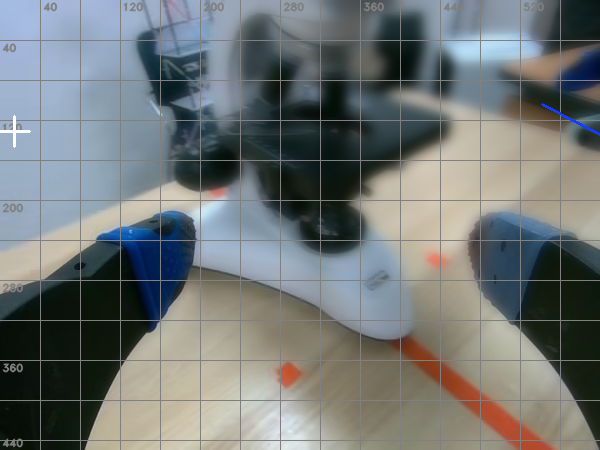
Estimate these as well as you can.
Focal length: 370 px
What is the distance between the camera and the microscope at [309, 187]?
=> The depth is 0.241m.
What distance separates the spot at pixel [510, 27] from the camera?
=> 2.294m from the camera.
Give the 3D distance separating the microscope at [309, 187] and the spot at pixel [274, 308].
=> ~0.183m
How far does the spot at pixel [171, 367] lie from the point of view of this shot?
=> That's 0.339m.
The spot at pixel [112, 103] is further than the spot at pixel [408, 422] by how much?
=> It's 0.972m deeper.
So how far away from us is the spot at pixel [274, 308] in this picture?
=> Roughly 0.384m from the viewpoint.
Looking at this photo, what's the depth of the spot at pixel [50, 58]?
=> 1.092m from the camera.
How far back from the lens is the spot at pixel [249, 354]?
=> Close to 0.344m.
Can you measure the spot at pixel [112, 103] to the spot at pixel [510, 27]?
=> Straight line: 2.370m.
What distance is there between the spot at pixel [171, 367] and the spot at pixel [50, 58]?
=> Just about 1.177m.
